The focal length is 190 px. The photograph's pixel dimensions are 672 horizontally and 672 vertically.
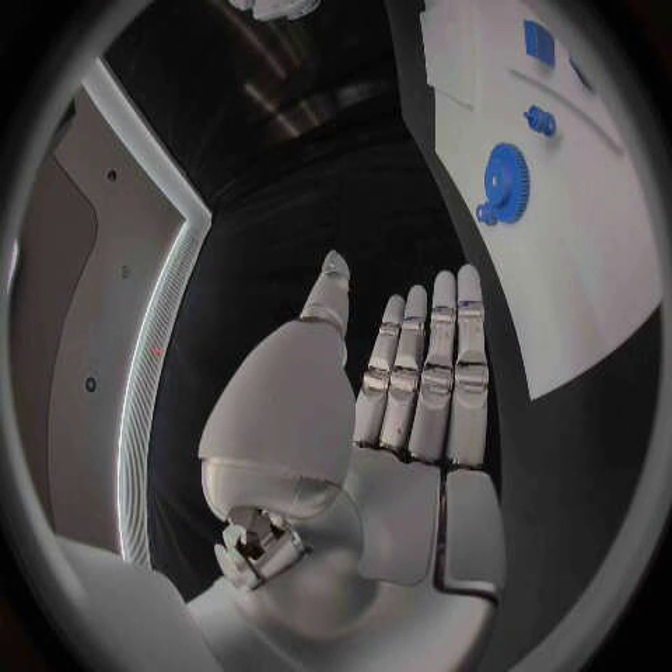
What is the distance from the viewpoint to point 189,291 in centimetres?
128.9

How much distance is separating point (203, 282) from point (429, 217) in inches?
60.33

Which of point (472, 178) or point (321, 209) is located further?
point (321, 209)

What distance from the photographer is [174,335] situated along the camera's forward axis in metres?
1.193

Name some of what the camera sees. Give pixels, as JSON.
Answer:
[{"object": "gear", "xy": [504, 177]}]

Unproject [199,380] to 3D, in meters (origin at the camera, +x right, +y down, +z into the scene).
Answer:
(-0.800, 0.201, 0.913)

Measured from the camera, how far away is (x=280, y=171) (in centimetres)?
127.7

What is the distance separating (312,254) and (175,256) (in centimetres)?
144.0

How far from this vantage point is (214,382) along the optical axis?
862 millimetres

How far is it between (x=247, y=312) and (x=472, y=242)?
3.189 feet

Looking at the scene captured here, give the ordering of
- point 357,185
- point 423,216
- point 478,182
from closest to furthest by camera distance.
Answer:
point 478,182
point 423,216
point 357,185

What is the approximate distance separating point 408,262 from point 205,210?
2.014 metres

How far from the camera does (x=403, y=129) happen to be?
35.12 inches

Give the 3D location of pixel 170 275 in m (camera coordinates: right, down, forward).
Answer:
(-1.482, -0.434, 1.251)

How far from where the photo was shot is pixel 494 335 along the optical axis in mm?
196

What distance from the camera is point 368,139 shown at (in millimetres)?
1019

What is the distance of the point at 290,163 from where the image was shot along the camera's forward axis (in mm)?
1219

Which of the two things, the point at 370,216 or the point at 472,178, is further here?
the point at 370,216
